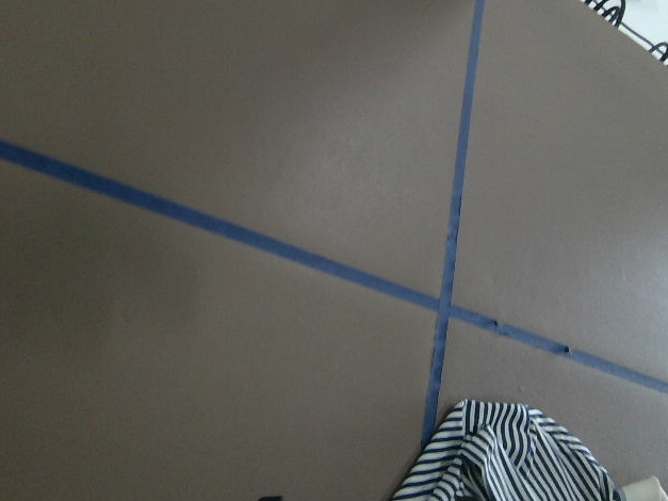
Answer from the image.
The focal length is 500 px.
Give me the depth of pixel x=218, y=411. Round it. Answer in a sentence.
I'd estimate 26 cm.
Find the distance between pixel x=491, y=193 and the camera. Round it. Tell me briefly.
Roughly 39 cm from the viewpoint.
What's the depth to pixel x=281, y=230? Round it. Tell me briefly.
Close to 29 cm.
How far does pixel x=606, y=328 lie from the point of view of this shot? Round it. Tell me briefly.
Maybe 42 cm.
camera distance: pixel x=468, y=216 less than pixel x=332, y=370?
Nope
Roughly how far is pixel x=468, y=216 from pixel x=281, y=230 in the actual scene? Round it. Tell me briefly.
Best guess: 15 cm.
